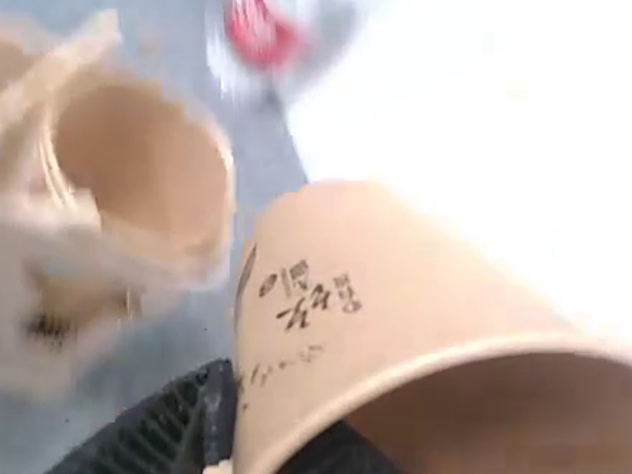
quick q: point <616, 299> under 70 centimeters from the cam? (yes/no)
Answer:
Yes
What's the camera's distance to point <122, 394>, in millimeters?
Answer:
395 millimeters
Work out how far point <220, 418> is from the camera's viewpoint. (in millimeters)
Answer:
115 millimeters
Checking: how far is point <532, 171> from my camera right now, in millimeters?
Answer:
474 millimeters
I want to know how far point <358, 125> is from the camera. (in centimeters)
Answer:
57.5 centimeters
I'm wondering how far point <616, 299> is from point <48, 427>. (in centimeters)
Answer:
36.3 centimeters
